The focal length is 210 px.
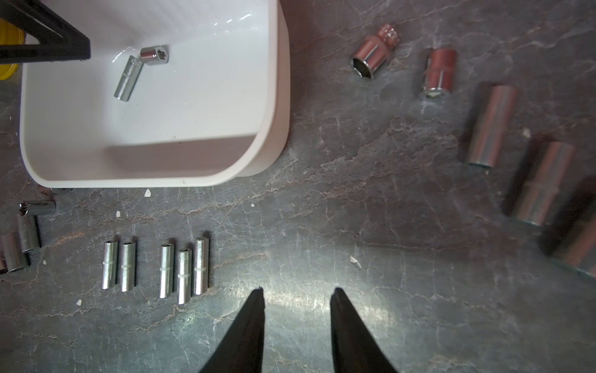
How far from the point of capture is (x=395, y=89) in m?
0.161

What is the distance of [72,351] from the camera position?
0.251 metres

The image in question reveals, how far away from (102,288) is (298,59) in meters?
0.317

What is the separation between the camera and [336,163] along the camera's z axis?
17.2cm

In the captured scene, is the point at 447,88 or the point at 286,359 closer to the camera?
the point at 447,88

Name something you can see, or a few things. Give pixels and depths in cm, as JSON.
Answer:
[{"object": "box", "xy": [274, 97], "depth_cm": 11.9}]

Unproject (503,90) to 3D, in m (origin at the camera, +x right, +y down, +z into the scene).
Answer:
(0.131, -0.054, 0.130)

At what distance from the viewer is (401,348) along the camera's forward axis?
154 millimetres

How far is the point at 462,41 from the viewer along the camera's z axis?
0.493 feet

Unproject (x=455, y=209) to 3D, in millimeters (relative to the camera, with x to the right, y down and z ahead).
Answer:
(114, 17, 148)

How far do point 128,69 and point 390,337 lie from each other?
344mm

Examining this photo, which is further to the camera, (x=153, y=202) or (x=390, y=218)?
(x=153, y=202)

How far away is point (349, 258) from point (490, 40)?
0.579ft

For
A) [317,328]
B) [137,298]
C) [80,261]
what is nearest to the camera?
[317,328]

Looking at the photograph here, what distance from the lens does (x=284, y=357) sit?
178 millimetres

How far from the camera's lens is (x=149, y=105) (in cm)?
22.8

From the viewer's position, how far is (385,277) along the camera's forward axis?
0.159 meters

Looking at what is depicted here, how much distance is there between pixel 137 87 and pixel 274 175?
18.9cm
